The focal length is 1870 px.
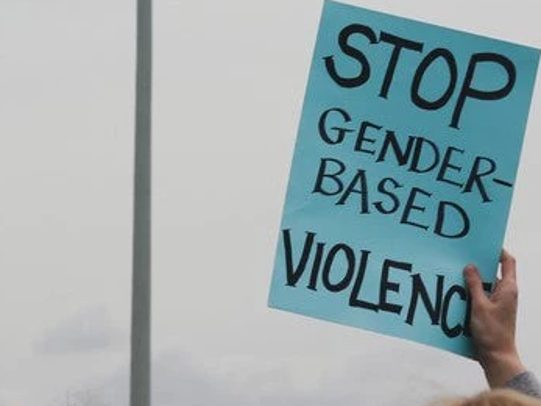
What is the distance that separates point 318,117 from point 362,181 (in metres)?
0.21

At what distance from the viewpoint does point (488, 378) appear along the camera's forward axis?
14.7 ft

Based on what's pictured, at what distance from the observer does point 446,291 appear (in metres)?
4.79

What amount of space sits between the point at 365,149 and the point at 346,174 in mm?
91

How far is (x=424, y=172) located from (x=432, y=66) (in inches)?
12.2

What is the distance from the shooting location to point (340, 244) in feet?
16.1

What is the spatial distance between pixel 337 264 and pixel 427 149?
0.42 metres

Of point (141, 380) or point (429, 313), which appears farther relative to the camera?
point (141, 380)

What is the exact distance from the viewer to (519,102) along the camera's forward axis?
509 centimetres

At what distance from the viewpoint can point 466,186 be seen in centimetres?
496

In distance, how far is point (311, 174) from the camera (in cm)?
491

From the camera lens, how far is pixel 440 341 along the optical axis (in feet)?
15.4

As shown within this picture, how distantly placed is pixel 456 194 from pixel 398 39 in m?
0.46

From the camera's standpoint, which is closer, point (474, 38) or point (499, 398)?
point (499, 398)

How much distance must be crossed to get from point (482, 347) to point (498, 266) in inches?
16.8

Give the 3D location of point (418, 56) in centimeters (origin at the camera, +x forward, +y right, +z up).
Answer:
(508, 40, 40)

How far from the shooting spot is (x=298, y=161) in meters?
4.92

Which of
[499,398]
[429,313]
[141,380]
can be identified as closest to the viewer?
[499,398]

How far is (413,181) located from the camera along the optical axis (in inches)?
195

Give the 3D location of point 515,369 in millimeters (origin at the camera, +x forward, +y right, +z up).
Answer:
(4421, 581, -394)

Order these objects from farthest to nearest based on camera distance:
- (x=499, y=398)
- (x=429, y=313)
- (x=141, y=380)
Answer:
1. (x=141, y=380)
2. (x=429, y=313)
3. (x=499, y=398)

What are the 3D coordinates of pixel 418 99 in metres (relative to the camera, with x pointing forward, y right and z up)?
(5.07, 0.40, 0.28)
